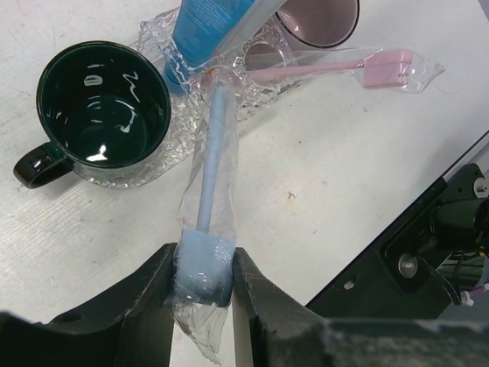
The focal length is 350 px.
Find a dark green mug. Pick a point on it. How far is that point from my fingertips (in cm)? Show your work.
Where the fingertips would meet: at (203, 253), depth ≈ 14.9 cm
Dark green mug: at (103, 98), depth ≈ 30.0 cm
Ahead = object depth - fingertip depth = 30.0 - 14.9 = 15.1 cm
Right of the fingertips ≈ -9.3 cm
Down from the fingertips ≈ -11.8 cm
Straight-line distance = sqrt(ahead^2 + right^2 + down^2) = sqrt(15.1^2 + (-9.3)^2 + (-11.8)^2) = 21.3 cm
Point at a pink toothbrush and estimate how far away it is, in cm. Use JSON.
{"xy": [387, 67], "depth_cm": 22.0}
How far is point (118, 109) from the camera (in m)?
0.307
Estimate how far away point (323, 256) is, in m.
0.384
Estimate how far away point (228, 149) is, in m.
0.187
